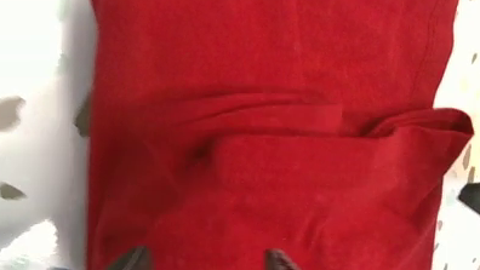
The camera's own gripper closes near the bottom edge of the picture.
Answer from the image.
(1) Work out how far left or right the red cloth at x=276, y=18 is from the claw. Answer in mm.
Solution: right 28 millimeters
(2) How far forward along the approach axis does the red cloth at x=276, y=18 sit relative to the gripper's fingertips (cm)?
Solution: around 10.5 centimeters
